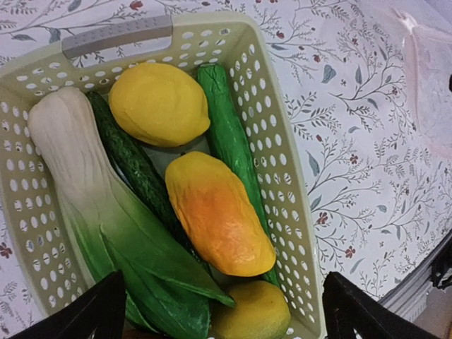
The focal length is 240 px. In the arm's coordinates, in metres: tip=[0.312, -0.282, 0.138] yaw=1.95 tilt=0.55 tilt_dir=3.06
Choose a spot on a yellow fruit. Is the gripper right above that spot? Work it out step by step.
Yellow fruit: pixel (157, 102)
Where the gripper would land: (195, 240)
Error right in the image ≈ -0.029 m
Error up in the image ≈ 0.100 m
Image right, in the arm's axes = (cos(yaw), sin(yaw)) = (cos(1.95), sin(1.95)) = (-0.370, 0.929)
Image up, in the arm's axes = (-sin(yaw), cos(yaw)) = (-0.929, -0.370)
Move = error right × image right + error up × image up = -0.029 × (-0.370, 0.929) + 0.100 × (-0.929, -0.370) = (-0.082, -0.064) m
Target = tip + move = (0.312, -0.282) + (-0.082, -0.064) = (0.230, -0.346) m
Length of the move = √((-0.082)² + (-0.064)²) = 0.104 m
Lined up (within 0.02 m)? 0.104 ≥ 0.02, so no
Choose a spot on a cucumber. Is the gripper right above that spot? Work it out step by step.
Cucumber: pixel (227, 138)
Where the gripper would land: (195, 240)
Error right in the image ≈ 0.030 m
Error up in the image ≈ 0.082 m
Image right, in the arm's axes = (cos(yaw), sin(yaw)) = (cos(1.95), sin(1.95)) = (-0.370, 0.929)
Image up, in the arm's axes = (-sin(yaw), cos(yaw)) = (-0.929, -0.370)
Move = error right × image right + error up × image up = 0.030 × (-0.370, 0.929) + 0.082 × (-0.929, -0.370) = (-0.087, -0.002) m
Target = tip + move = (0.312, -0.282) + (-0.087, -0.002) = (0.225, -0.284) m
Length of the move = √((-0.087)² + (-0.002)²) = 0.087 m
Lined up (within 0.02 m)? 0.087 ≥ 0.02, so no
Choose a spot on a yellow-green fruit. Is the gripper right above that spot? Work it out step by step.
Yellow-green fruit: pixel (259, 316)
Where the gripper would land: (195, 240)
Error right in the image ≈ 0.047 m
Error up in the image ≈ -0.065 m
Image right, in the arm's axes = (cos(yaw), sin(yaw)) = (cos(1.95), sin(1.95)) = (-0.370, 0.929)
Image up, in the arm's axes = (-sin(yaw), cos(yaw)) = (-0.929, -0.370)
Move = error right × image right + error up × image up = 0.047 × (-0.370, 0.929) + (-0.065) × (-0.929, -0.370) = (0.043, 0.068) m
Target = tip + move = (0.312, -0.282) + (0.043, 0.068) = (0.355, -0.214) m
Length of the move = √(0.043² + 0.068²) = 0.080 m
Lined up (within 0.02 m)? 0.080 ≥ 0.02, so no
